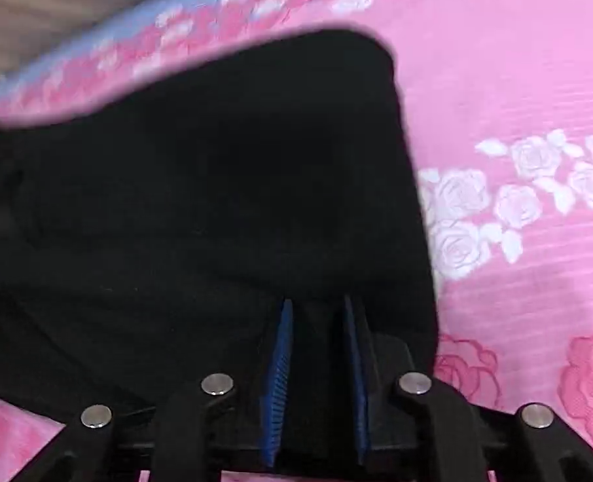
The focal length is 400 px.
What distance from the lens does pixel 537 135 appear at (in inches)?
6.09

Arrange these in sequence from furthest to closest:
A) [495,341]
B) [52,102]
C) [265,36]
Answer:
[52,102] → [265,36] → [495,341]

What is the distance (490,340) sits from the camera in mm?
119

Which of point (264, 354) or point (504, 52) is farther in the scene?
point (504, 52)

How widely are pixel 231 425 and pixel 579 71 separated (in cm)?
23.3

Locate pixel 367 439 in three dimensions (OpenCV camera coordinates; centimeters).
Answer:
(1.3, 3.9, 7.0)

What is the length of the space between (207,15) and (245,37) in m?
0.093

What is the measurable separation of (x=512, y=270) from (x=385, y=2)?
23.2 cm

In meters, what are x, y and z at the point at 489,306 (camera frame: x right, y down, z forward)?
(0.065, 0.024, 0.125)

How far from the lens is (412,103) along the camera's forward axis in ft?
0.622

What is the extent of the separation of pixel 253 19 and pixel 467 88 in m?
0.210

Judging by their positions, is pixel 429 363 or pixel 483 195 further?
pixel 483 195

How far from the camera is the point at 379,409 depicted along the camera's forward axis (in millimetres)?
77

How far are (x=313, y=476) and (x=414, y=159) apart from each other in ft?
0.439

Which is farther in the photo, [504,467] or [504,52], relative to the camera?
[504,52]

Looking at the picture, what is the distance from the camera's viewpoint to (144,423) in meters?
0.074

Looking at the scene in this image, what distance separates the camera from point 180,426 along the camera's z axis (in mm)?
70

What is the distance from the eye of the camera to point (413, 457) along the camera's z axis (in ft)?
0.223

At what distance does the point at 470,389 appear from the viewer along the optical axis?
11.3cm

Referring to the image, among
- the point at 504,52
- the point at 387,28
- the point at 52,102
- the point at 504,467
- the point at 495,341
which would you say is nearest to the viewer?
the point at 504,467

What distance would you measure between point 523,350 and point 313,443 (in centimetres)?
7.3

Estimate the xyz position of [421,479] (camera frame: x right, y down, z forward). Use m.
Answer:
(0.022, 0.044, 0.061)

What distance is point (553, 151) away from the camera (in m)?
0.147
